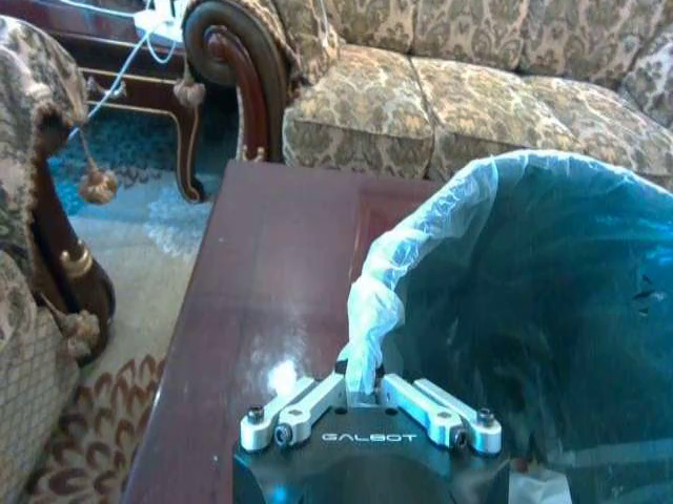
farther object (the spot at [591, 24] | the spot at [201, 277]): The spot at [591, 24]
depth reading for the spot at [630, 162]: 1.21 meters
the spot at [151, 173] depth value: 1.50 meters
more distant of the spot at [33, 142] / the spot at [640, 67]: The spot at [640, 67]
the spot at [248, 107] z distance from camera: 1.11 meters
